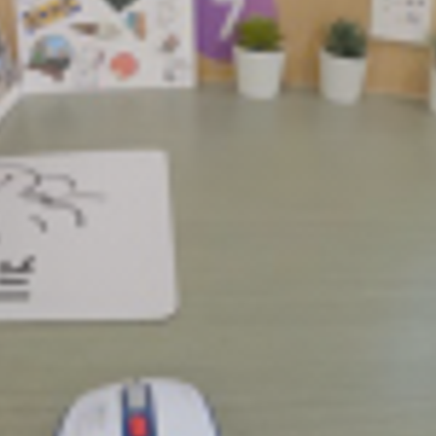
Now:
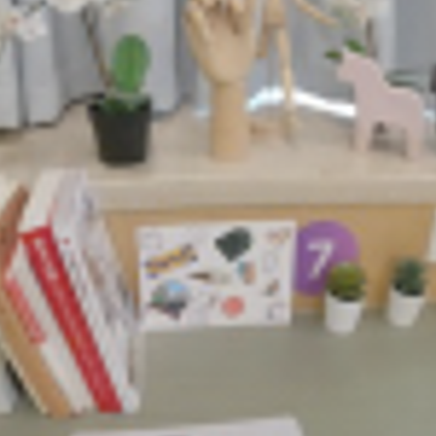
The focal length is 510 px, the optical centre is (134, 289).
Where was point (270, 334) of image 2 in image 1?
[169, 96]
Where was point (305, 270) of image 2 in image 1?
[211, 28]
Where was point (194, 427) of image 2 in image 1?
[34, 156]
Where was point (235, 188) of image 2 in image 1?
out of view
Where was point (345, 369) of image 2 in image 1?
[252, 123]
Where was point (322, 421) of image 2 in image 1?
[202, 158]
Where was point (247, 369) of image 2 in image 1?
[124, 117]
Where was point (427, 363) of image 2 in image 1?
[366, 131]
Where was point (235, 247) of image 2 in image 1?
out of view
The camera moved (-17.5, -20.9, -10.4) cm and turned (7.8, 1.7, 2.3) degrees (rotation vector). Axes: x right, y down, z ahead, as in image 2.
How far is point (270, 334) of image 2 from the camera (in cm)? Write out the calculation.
Match in image 1: (169, 96)
Lens distortion: too large to triangulate
Depth ≈ 68.6 cm
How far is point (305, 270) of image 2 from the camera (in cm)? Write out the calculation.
Match in image 1: (211, 28)
Lens distortion: too large to triangulate
Depth ≈ 68.5 cm
